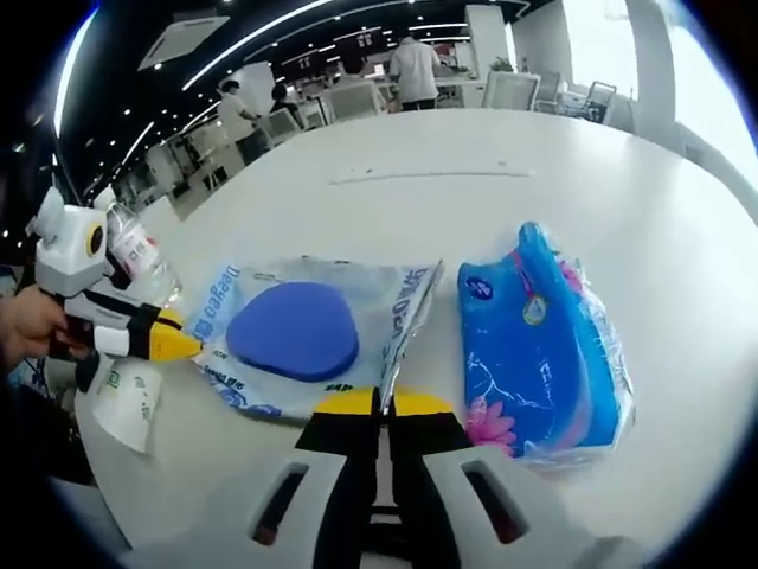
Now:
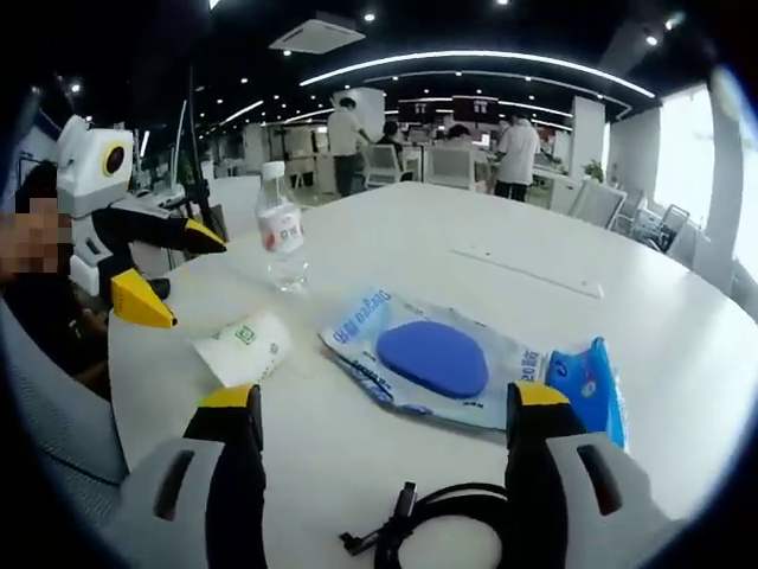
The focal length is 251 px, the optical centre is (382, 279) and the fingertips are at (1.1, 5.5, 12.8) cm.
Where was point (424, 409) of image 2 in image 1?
[271, 409]
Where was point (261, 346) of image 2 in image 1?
[127, 385]
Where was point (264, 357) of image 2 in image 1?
[135, 394]
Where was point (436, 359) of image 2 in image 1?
[285, 333]
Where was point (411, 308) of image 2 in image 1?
[262, 276]
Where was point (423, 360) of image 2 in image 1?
[273, 341]
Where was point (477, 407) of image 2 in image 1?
[344, 390]
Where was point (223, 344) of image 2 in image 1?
[103, 397]
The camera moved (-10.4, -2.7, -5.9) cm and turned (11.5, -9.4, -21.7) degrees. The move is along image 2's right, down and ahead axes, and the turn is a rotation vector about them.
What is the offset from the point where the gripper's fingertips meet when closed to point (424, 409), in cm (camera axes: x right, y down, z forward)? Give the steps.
Match in image 1: (271, 409)
Lens distortion: too large to triangulate
Estimated depth ≈ 17.6 cm
Right of the camera ≈ 3.3 cm
Down from the camera ≈ 10.2 cm
Offset = (right, down, depth) - fingertips = (3.3, 10.2, 17.6) - (1.1, 5.5, 12.8) = (2.2, 4.7, 4.8) cm
Is that point where the fingertips would close? no
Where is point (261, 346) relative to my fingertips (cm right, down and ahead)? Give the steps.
Match in image 1: (127, 385)
Lens distortion: too large to triangulate
Estimated depth ≈ 18.9 cm
Right of the camera ≈ -10.3 cm
Down from the camera ≈ 5.7 cm
Offset = (right, down, depth) - fingertips = (-10.3, 5.7, 18.9) - (1.1, 5.5, 12.8) = (-11.4, 0.2, 6.1) cm
Is that point where the fingertips would close? no
